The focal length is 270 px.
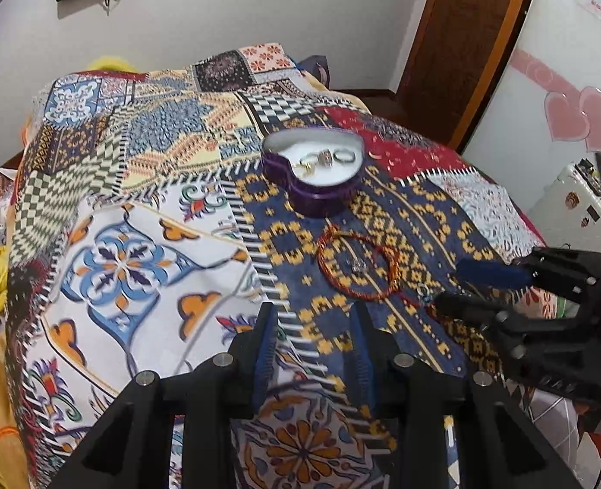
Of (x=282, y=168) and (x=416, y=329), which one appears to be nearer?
(x=416, y=329)

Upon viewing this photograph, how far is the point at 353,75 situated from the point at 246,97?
5.633ft

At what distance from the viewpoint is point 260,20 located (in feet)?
3.372

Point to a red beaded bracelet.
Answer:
[357,265]

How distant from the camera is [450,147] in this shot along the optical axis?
105.8 cm

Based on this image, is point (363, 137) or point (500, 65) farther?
point (500, 65)

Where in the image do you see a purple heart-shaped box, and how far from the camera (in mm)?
(319,190), 196 mm

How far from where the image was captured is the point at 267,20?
3.418ft

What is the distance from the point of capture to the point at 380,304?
6.59 inches

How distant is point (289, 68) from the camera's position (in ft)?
2.010

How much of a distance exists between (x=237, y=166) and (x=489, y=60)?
114.5 centimetres

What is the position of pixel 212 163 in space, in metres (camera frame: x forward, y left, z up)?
(0.256, 0.091, 0.083)

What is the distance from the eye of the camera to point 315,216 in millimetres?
216

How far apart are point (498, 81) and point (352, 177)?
3.714ft

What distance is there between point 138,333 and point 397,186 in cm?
24.3

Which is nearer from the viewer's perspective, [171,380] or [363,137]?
[171,380]

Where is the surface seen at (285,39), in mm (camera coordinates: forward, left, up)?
(1188, 103, 1175)

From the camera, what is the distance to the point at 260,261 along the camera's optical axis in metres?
0.188

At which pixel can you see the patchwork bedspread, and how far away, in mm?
(142, 246), 167 mm

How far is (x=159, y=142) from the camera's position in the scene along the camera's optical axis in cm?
26.5
